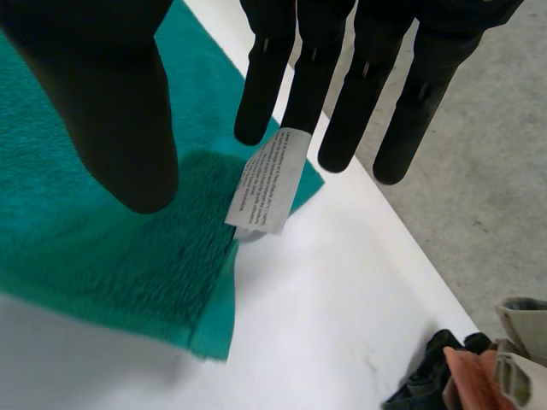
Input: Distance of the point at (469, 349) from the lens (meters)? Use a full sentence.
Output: Along the camera's viewing axis, the point at (469, 349) is 0.377 meters out.
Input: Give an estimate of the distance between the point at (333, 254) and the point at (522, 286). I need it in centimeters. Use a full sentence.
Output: The vector from the point at (333, 254) to the point at (522, 286) has a length of 40.7 centimeters.
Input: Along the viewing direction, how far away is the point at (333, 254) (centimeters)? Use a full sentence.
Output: Seen from the camera, the point at (333, 254) lies at a depth of 37.4 centimeters.
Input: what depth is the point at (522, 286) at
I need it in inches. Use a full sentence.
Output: The range from the camera to the point at (522, 286) is 22.0 inches.
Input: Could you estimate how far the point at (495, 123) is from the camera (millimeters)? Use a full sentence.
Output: The point at (495, 123) has a depth from the camera of 545 millimeters.
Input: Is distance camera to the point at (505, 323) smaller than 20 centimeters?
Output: no
